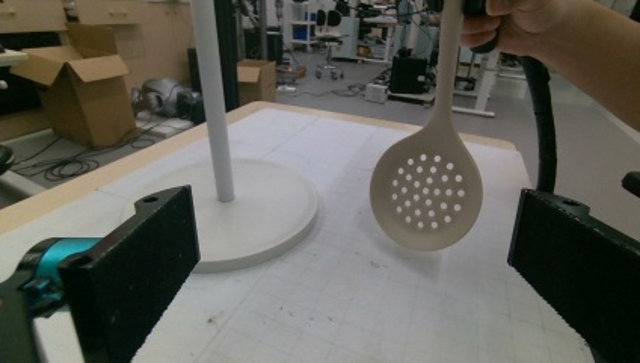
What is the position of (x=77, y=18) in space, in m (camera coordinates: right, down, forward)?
(-1.628, -1.088, 2.180)

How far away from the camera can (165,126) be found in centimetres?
227.4

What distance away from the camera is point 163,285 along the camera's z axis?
3.07 inches

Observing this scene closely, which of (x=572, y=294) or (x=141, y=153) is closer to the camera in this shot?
(x=572, y=294)

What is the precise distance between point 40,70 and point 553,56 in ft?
7.45

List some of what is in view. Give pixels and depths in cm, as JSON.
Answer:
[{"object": "slotted spoon", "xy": [426, 188], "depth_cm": 29.2}]

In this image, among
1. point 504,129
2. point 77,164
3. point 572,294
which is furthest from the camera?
point 504,129

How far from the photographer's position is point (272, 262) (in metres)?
0.30

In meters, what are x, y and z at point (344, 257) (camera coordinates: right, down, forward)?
(0.023, 0.072, 0.309)

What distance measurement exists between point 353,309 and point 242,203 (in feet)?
0.56

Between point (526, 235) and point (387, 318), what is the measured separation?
0.19m

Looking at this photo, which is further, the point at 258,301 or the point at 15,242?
the point at 15,242

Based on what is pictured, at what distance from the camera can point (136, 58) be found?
265.2 cm

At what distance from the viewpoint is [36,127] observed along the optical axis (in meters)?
2.17

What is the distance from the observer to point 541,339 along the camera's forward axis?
0.24 metres

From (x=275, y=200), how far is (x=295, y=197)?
0.076ft

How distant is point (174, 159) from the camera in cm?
47.8

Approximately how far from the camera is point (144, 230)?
0.07 metres
